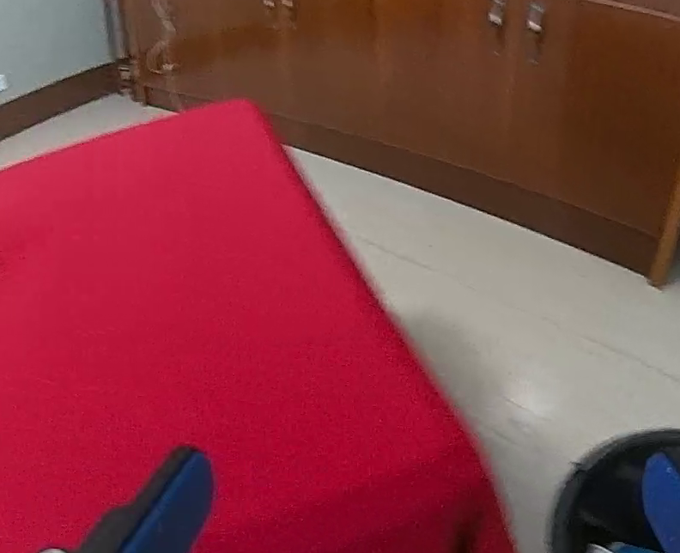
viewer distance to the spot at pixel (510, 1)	0.94 m.
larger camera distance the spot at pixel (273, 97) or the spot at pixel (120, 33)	The spot at pixel (120, 33).
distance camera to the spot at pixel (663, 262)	0.94 m.
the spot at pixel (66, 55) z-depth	2.40 m.
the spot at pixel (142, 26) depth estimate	2.04 m.
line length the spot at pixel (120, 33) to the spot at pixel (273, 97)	1.43 m.
